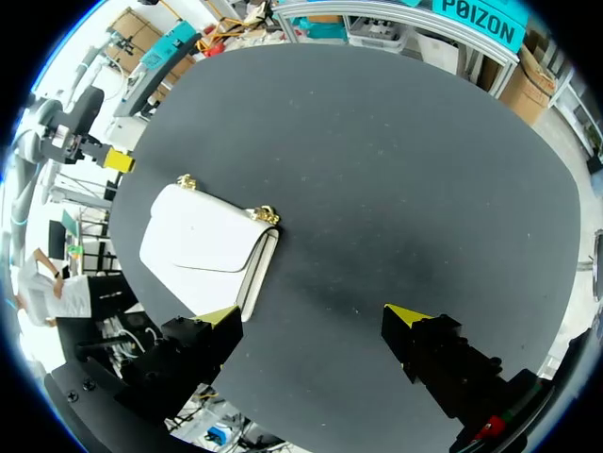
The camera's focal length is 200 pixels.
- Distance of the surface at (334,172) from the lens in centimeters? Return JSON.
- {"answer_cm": 23.1}
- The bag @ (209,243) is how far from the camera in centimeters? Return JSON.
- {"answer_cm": 19.9}
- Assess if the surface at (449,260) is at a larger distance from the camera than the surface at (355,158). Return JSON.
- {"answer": false}
